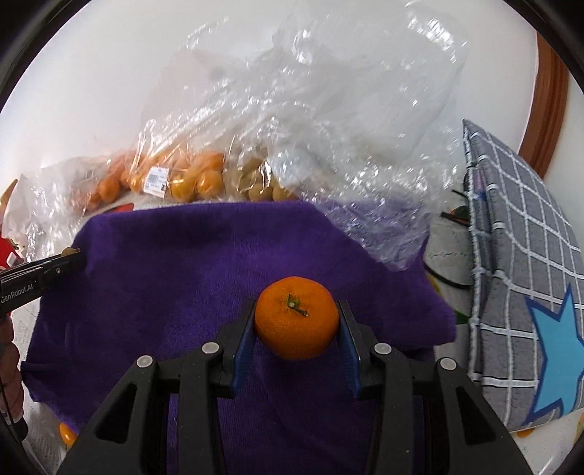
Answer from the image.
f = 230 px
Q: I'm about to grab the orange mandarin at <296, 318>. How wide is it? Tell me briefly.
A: It measures about 4.0 cm.
